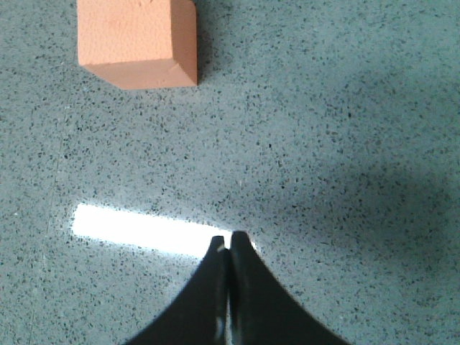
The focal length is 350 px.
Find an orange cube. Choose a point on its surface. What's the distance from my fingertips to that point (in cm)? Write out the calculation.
Where the fingertips would meet: at (236, 261), depth ≈ 11.7 cm
Orange cube: at (138, 43), depth ≈ 21.3 cm
Ahead = object depth - fingertip depth = 21.3 - 11.7 = 9.6 cm
Right of the fingertips ≈ -5.6 cm
Down from the fingertips ≈ -10.4 cm
Total distance = √(ahead² + right² + down²) = √(9.6² + (-5.6)² + (-10.4)²) = 15.2 cm
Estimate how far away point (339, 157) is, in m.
0.252
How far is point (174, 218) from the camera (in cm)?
26.7
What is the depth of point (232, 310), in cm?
10.0
